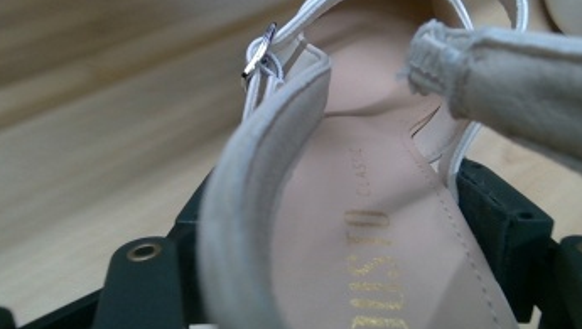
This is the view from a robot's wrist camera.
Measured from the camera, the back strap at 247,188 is 3 in away.
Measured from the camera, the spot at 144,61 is 9 in away.
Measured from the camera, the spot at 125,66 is 9 in away.
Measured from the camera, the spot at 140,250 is 3 in away.
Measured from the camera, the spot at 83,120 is 8 in away.
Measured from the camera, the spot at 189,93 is 9 in away.
